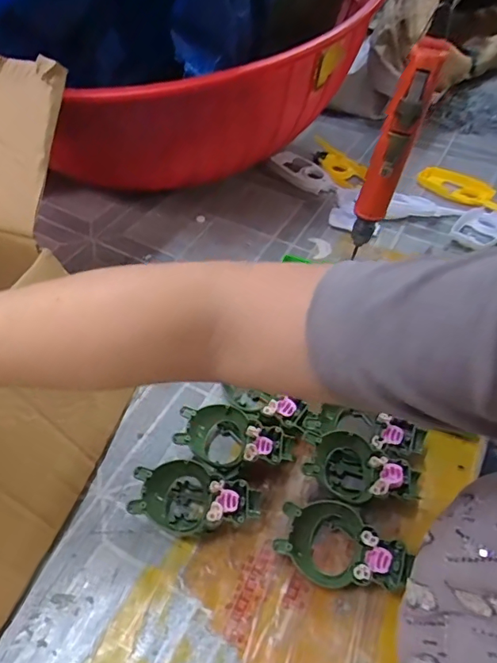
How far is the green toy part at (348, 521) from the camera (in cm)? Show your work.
Endpoints: (275, 541), (408, 575)
Real size ≈ 10.7 cm
Size in pixels = √((408 − 275)² + (575 − 541)²) = 137 px
Focal length ≈ 470 px
Distance = focal length × real size / size in pixels = 470 × 10.7 / 137 = 36.7 cm
